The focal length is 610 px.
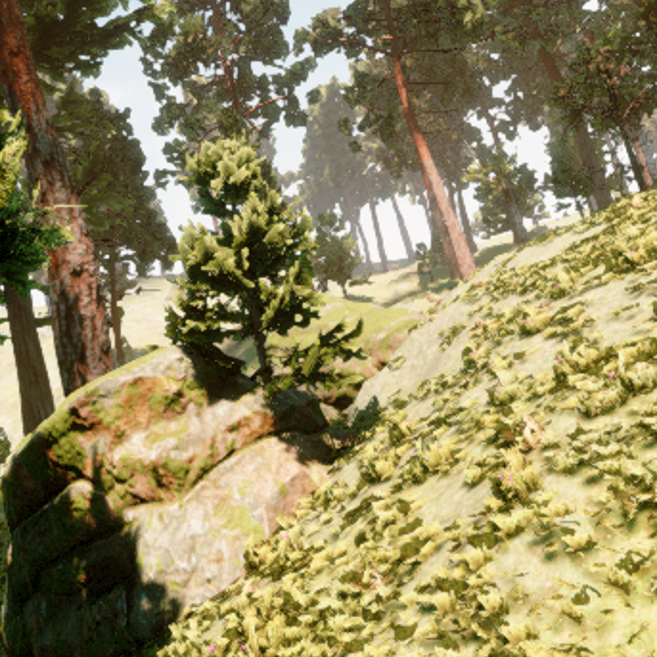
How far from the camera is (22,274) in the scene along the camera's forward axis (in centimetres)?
729

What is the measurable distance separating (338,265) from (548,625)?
147 feet

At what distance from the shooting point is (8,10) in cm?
1631

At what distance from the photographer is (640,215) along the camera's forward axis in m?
17.1

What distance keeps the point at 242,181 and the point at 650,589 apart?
10.9 metres

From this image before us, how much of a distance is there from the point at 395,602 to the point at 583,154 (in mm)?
42547

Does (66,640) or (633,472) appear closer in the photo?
(633,472)

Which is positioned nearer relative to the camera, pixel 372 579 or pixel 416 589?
pixel 416 589

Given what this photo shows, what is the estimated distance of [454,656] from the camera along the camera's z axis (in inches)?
248

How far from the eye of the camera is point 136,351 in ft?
229

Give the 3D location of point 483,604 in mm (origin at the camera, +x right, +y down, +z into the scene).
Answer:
(1363, 2509, 6672)

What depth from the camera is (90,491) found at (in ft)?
43.7

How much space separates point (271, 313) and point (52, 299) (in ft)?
23.8

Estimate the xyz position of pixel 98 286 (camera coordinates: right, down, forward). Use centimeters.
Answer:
(-689, -126, 1745)

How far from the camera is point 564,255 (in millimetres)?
16724

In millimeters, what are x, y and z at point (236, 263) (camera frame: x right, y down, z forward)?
(-2211, -1568, 14152)

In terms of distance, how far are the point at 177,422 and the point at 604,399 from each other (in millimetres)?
8711

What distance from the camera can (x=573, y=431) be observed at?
851cm

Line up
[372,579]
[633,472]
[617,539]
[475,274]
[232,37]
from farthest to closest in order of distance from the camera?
[232,37] > [475,274] > [372,579] > [633,472] > [617,539]

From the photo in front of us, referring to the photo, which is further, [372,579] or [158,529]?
[158,529]

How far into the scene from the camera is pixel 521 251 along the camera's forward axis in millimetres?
19615

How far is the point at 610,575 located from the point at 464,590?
56.0 inches

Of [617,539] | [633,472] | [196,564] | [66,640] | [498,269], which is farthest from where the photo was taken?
[498,269]
